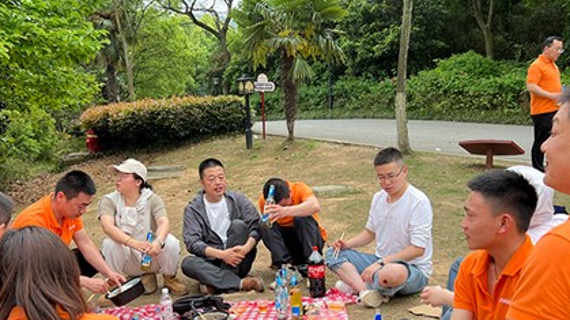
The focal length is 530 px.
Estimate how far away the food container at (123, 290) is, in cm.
477.3
